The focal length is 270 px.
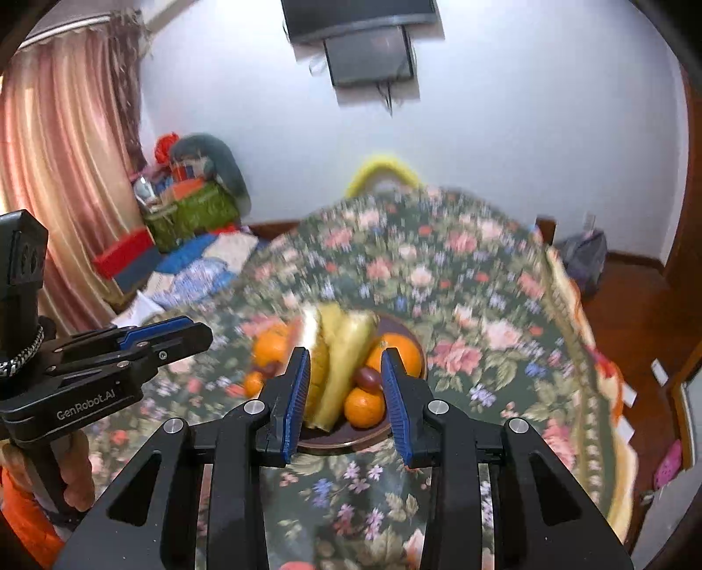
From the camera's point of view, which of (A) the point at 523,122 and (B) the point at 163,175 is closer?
(A) the point at 523,122

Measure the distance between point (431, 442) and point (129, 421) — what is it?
1.175 ft

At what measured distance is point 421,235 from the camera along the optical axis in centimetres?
50.3

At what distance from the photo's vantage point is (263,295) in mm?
418

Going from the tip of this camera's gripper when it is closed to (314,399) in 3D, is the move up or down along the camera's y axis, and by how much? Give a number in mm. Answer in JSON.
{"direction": "down", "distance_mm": 49}

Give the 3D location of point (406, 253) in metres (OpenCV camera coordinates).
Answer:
(0.114, -0.068, 0.475)

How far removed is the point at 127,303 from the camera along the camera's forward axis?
84.3 centimetres

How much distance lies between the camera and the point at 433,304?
0.359 m

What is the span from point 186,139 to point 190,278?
3.604 ft

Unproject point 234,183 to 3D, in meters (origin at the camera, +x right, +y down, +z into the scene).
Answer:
(-0.667, -0.668, 1.494)

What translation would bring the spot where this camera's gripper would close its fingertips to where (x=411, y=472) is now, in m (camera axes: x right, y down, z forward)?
(0.056, 0.113, 0.053)

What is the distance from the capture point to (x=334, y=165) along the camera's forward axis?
137.6 centimetres

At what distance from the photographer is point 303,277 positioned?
46.0cm

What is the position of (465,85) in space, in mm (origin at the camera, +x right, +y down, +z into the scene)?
(578, -971, 907)

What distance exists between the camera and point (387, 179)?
1330 millimetres

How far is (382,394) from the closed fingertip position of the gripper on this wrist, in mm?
107

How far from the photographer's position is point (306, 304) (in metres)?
0.416

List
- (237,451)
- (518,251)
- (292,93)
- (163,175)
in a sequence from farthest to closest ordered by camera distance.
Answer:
(163,175)
(292,93)
(518,251)
(237,451)

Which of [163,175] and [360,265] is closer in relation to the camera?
[360,265]

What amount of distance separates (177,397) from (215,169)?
5.085 ft

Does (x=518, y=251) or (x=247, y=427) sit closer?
(x=247, y=427)

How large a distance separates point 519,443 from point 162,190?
187.9 cm

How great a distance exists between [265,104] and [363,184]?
74.5 centimetres

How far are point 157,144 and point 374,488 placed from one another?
233.1 centimetres

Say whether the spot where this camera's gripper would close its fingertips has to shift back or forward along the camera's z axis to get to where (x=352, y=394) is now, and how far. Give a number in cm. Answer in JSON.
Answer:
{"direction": "forward", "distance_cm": 8.8}

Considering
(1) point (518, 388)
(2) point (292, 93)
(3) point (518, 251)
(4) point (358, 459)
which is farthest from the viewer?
(2) point (292, 93)

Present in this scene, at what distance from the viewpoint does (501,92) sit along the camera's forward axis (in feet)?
2.828
